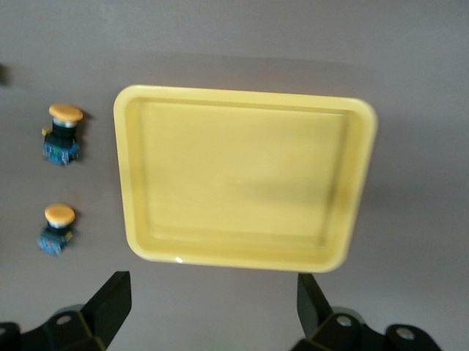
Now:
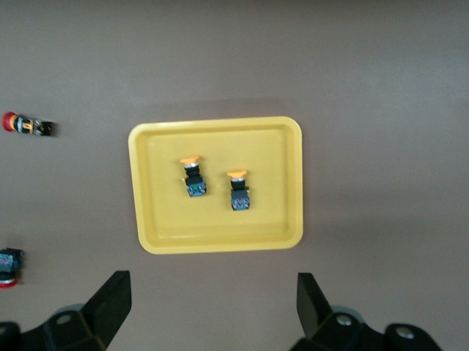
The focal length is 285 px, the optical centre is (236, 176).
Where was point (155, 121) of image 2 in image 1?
[156, 80]
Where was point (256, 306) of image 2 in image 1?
[266, 322]
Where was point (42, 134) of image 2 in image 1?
out of view
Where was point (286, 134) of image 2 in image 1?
[349, 122]
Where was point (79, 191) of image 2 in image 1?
[46, 167]
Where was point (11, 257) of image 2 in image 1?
out of view
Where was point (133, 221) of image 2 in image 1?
[120, 214]
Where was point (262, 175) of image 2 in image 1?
[303, 175]
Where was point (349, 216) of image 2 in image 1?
[408, 240]
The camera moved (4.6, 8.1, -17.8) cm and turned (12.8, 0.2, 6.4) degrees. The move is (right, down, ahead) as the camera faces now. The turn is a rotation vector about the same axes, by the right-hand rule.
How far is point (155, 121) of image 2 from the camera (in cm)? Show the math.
Same point in image 1: (156, 80)
Lens distortion: small
Without the rotation = (156, 80) rotated by (-12.8, -0.2, -6.4) degrees = (152, 156)
Disparity in y = 156 - 121 = 35 px
Pixels from centre = 156 - 176 = -20 px
Depth = (focal length × move down - pixels from centre × move ahead) / disparity = (285 × 8.1 - (-20) × (-17.8)) / 35 = (2308.5 - 356) / 35 = 1952.5 / 35 = 55.8 cm
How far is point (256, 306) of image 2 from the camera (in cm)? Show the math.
Same point in image 1: (266, 322)
Lens distortion: small
Without the rotation = (266, 322) rotated by (-12.8, -0.2, -6.4) degrees = (292, 409)
Disparity in y = 409 - 306 = 103 px
Pixels from centre = 409 - 176 = 233 px
Depth = (focal length × move down - pixels from centre × move ahead) / disparity = (285 × 8.1 - 233 × (-17.8)) / 103 = (2308.5 - (-4147.4)) / 103 = 6455.9 / 103 = 62.7 cm
